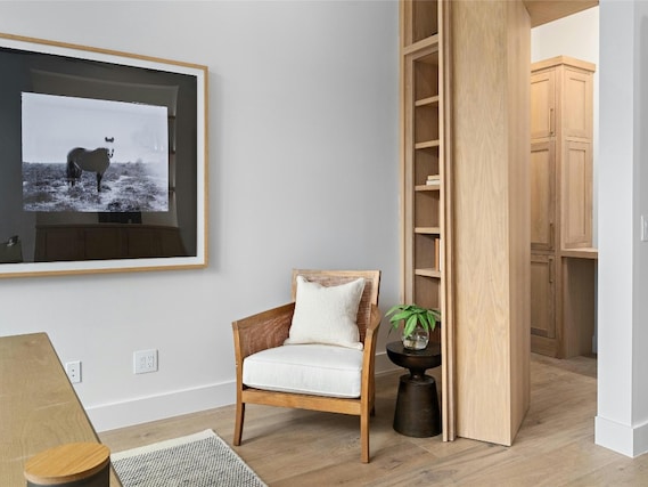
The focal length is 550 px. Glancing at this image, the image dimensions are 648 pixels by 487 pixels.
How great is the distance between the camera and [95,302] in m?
2.76

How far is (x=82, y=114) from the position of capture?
2662 mm

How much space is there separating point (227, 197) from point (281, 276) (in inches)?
22.7

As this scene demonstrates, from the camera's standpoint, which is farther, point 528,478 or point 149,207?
point 149,207

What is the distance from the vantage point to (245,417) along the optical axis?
9.69 ft

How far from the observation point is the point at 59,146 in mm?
2611

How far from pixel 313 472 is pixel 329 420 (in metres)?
0.59

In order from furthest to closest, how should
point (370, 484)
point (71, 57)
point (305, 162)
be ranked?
point (305, 162), point (71, 57), point (370, 484)

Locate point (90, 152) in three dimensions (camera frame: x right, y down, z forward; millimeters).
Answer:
(-1142, -446, 2689)

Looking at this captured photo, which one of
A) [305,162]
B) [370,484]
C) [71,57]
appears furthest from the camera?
[305,162]

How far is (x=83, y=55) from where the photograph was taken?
2.66 meters

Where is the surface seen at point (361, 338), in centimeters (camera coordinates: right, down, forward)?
(20, 52, 301)

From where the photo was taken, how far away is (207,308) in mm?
3081

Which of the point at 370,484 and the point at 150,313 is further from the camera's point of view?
the point at 150,313

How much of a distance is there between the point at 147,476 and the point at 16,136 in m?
1.62

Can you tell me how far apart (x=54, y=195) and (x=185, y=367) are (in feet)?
3.70

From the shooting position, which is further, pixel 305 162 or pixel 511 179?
pixel 305 162

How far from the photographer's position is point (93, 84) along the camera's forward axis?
2695 mm

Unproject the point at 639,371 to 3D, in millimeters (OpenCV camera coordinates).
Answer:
(1414, 572, 2478)

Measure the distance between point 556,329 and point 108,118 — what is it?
11.1 ft

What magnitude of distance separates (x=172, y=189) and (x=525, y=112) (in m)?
1.89

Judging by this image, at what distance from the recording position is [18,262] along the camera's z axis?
2.54m

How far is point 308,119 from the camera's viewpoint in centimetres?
337
